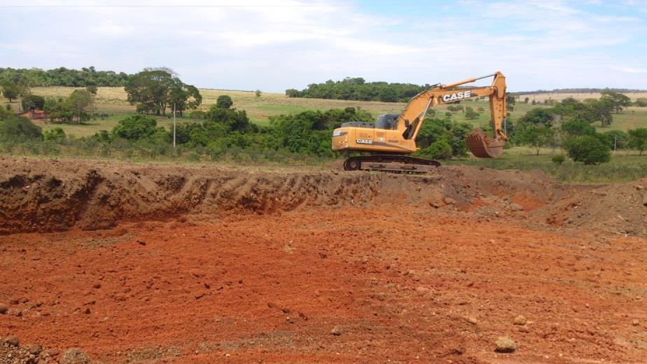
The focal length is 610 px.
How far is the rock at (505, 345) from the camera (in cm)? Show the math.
Endpoints: (494, 344), (516, 344)
True size ≈ 26.4 cm
Size in pixels = 516 - 494 = 22 px
Distance from the camera = focal length · true size / size in pixels = 610 · 26.4 / 22 = 732.0 cm
